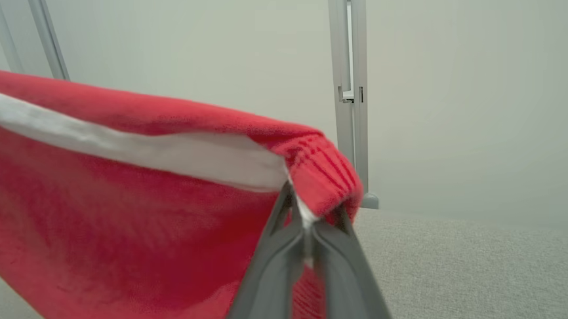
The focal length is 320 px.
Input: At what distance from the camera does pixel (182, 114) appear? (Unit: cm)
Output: 10.8 cm
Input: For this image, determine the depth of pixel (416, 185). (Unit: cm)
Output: 72.5 cm
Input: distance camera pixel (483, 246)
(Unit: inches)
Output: 14.3 in
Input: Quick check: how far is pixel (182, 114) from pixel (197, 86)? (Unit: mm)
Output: 851 mm
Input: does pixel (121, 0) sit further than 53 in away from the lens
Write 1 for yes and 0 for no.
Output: 0
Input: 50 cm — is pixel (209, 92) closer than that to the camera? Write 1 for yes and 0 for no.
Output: 0
